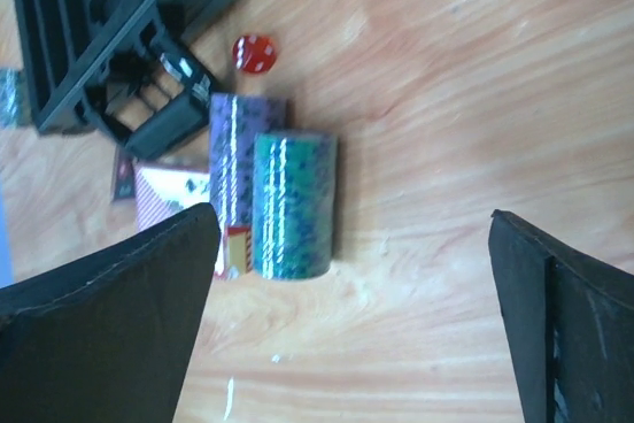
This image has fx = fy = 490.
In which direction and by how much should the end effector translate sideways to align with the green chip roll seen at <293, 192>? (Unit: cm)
left 3.1

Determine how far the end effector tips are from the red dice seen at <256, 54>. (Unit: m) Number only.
0.155

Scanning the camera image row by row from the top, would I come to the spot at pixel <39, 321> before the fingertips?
nope

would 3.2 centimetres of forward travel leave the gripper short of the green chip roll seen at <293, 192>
yep

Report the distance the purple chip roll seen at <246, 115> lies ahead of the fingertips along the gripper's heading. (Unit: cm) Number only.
9.8

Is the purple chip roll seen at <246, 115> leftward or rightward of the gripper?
left

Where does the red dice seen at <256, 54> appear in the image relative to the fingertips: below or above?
above

